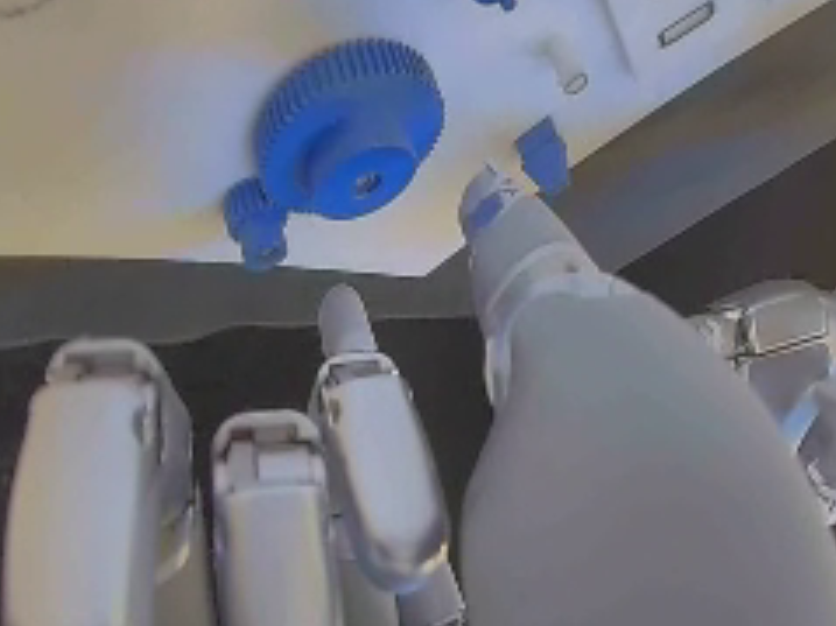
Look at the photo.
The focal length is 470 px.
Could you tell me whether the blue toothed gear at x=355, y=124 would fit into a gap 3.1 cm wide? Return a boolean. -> false
